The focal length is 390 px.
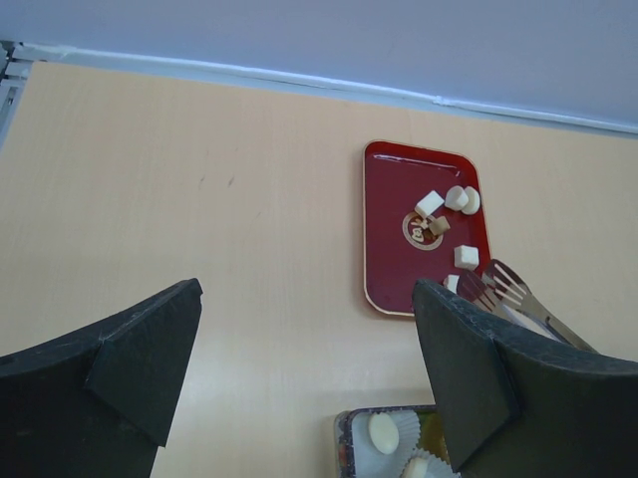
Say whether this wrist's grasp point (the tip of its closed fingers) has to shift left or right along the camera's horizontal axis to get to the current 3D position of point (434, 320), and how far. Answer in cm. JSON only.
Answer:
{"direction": "right", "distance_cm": 4.2}

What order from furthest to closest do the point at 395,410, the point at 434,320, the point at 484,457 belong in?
the point at 395,410 → the point at 434,320 → the point at 484,457

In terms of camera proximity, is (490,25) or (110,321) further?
(490,25)

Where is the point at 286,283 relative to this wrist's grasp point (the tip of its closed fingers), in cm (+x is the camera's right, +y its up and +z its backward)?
(-3.3, -2.7, -28.2)

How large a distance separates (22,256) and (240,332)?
229 mm

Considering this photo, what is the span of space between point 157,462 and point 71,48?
524 millimetres

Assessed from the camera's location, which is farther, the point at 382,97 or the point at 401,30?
the point at 382,97

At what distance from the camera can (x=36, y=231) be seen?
0.40m

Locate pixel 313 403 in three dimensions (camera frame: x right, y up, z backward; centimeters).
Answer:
(-0.8, -15.8, -38.7)

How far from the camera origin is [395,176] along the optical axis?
1.719 feet

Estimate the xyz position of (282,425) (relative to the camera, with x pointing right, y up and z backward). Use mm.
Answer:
(-37, -174, -372)

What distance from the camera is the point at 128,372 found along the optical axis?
95 millimetres

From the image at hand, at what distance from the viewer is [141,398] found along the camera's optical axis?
0.10 meters

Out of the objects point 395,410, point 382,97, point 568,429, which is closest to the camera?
point 568,429

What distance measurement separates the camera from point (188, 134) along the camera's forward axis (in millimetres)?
484

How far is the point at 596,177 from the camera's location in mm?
614

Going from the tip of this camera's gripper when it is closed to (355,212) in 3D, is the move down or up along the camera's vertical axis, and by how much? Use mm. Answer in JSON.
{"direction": "up", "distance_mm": 56}

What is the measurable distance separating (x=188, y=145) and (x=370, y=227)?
24.5cm

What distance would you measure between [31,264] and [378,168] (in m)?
0.41

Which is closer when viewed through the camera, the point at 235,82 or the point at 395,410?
the point at 395,410

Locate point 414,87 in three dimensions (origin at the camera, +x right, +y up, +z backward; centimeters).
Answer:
(14.4, 24.5, -60.4)

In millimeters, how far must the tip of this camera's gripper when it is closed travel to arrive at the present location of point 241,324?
273

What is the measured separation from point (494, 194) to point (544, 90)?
0.22 m

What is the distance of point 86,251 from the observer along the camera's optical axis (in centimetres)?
39.9

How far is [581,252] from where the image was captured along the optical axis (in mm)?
542

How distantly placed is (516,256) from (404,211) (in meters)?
0.16

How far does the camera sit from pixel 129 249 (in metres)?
0.41
